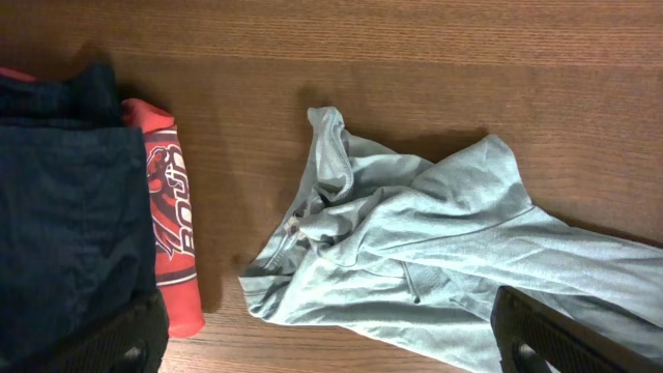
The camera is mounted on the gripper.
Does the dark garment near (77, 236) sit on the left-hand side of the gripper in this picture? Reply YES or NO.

YES

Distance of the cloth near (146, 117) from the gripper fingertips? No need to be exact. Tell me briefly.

The gap from the gripper tips to the cloth near (146, 117) is around 0.24 m.

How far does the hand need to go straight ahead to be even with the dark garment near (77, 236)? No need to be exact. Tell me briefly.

The gripper's remaining advance to be level with the dark garment near (77, 236) is 0.13 m.

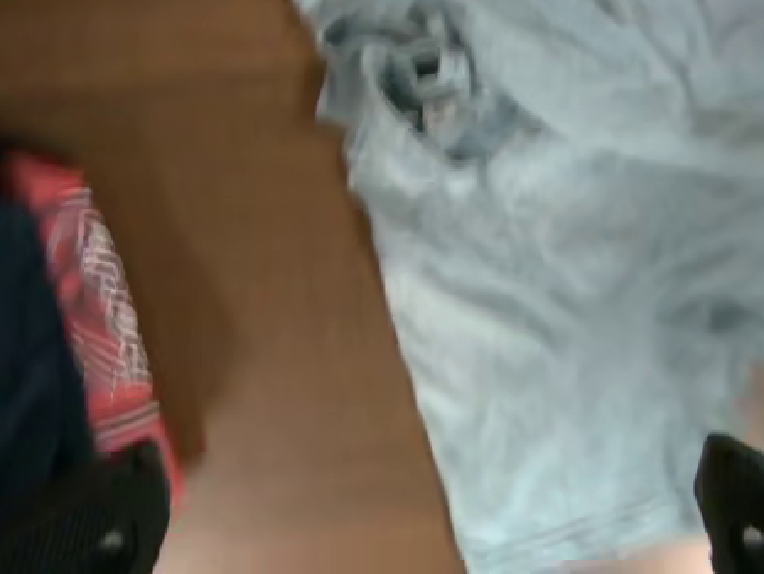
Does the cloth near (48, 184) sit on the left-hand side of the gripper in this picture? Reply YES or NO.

YES

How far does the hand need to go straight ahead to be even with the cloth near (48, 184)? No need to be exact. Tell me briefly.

The gripper's remaining advance to be level with the cloth near (48, 184) is 0.20 m.

